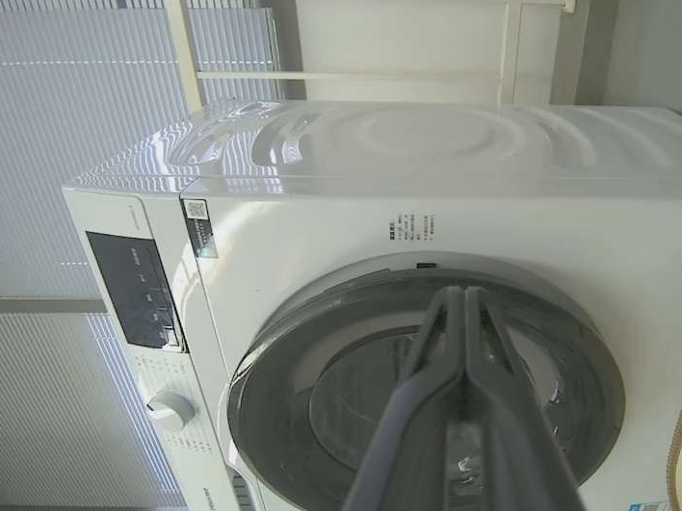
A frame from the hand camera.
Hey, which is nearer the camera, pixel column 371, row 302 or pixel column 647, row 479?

pixel column 371, row 302

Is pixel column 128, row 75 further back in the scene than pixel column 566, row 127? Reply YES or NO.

YES.

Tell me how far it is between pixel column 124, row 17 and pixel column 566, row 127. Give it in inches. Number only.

45

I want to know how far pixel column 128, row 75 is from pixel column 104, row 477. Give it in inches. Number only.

68

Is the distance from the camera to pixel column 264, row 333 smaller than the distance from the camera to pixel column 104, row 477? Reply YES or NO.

YES.

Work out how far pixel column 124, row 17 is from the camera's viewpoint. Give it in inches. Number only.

49

